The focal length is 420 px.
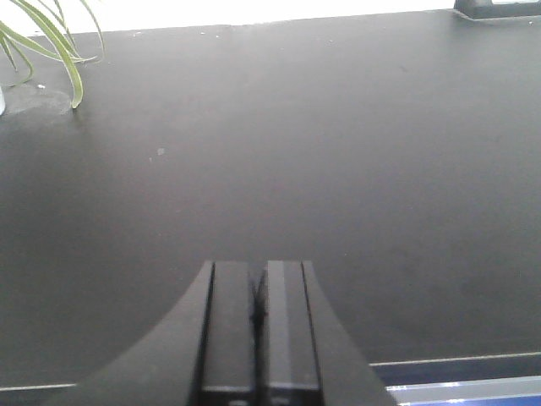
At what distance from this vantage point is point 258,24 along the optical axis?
83.4 centimetres

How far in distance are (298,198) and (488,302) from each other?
0.16m

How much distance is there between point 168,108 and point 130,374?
0.49m

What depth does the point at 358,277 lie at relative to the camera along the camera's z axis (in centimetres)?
28.9

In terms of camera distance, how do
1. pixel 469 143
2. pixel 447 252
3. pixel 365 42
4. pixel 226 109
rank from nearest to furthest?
pixel 447 252 < pixel 469 143 < pixel 226 109 < pixel 365 42

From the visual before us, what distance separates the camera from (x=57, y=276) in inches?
12.09

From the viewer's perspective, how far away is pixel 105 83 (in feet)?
2.03

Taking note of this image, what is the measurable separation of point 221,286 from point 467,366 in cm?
20.9

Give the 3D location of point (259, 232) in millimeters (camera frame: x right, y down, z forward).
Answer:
(-1, 38, 333)

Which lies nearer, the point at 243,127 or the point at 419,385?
the point at 419,385

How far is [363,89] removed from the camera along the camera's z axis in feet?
1.79

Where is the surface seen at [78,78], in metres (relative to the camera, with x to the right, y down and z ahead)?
(-0.238, -0.139, 0.549)

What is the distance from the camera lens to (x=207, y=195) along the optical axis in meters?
0.38

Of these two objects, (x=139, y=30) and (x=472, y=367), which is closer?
(x=472, y=367)

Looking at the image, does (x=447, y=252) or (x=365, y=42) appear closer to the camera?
(x=447, y=252)

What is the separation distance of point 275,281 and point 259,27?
78.6cm

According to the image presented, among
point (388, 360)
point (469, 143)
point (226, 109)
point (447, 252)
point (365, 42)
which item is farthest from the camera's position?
point (365, 42)

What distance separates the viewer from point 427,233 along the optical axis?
0.32m

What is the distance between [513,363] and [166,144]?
36.3 cm

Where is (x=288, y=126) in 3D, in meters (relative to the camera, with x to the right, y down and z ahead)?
(0.032, -0.066, 0.476)

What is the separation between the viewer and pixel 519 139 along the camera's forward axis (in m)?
0.42

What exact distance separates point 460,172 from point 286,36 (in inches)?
18.76

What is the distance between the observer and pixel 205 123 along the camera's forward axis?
0.49 meters
